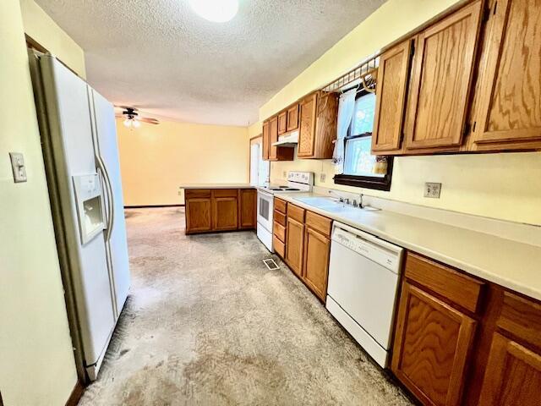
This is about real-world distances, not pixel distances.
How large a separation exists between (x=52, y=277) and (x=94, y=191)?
0.52 m

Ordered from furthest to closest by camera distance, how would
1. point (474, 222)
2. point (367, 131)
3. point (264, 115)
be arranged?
point (264, 115)
point (367, 131)
point (474, 222)

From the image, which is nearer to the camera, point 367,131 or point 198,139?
point 367,131

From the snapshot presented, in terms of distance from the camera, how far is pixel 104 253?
4.99 ft

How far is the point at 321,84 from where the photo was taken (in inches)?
96.1

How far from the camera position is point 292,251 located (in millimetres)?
2611

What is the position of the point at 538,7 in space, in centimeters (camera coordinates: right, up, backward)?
(112, 82, -93)

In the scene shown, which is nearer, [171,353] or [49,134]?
[49,134]

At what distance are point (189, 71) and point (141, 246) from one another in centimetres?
260

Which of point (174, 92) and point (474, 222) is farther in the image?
point (174, 92)

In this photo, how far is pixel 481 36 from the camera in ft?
3.65

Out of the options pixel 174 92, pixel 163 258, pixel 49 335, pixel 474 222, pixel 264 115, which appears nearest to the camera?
pixel 49 335

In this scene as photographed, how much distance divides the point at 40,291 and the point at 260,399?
1.22 meters

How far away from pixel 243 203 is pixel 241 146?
3103 mm

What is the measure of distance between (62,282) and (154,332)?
81 centimetres

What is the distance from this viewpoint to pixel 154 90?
3.53 meters

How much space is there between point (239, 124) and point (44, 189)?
5.73 m

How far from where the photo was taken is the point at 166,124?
19.9ft

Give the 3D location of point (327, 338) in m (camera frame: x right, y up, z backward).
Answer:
(0.43, -1.03, -1.68)

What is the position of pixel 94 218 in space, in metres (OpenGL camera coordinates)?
(-1.16, -0.10, -1.46)

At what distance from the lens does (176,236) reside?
12.9 ft

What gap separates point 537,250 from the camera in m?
1.07

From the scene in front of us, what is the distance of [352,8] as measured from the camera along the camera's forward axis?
1.67m
